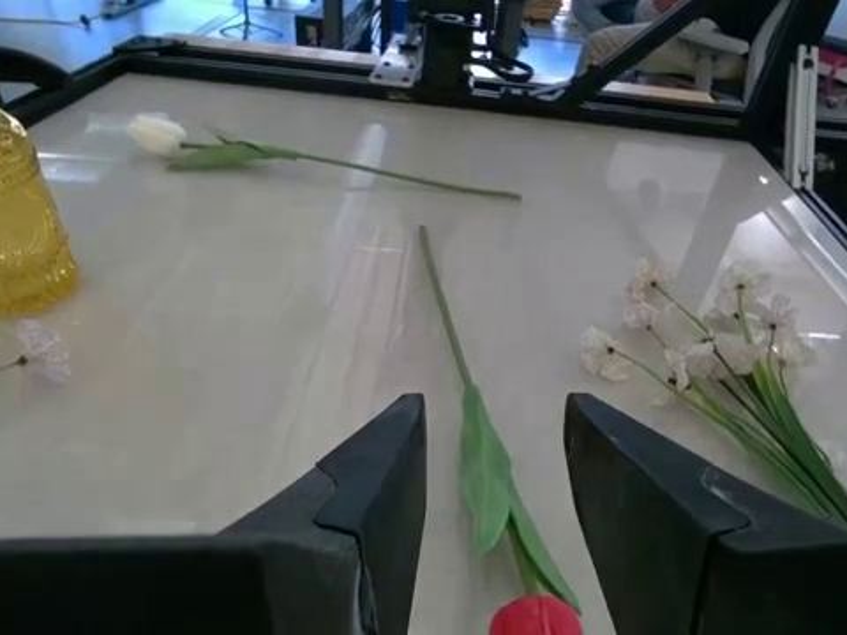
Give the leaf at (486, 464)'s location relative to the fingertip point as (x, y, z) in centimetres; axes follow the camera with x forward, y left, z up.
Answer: (14.1, -0.9, -4.3)
